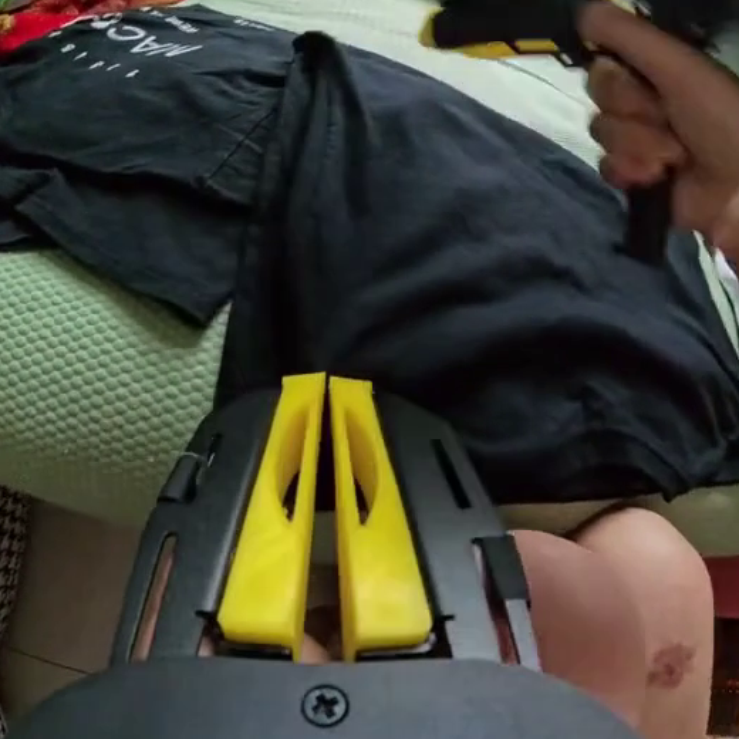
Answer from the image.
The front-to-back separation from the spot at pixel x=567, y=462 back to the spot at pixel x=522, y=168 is 0.110 m.
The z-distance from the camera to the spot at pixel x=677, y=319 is 0.366 m.
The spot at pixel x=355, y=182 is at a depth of 0.257 m.
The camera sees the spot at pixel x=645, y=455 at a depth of 0.267 m.
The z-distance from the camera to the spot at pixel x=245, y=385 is 0.203 m.
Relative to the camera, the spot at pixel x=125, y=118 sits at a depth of 0.228 m.
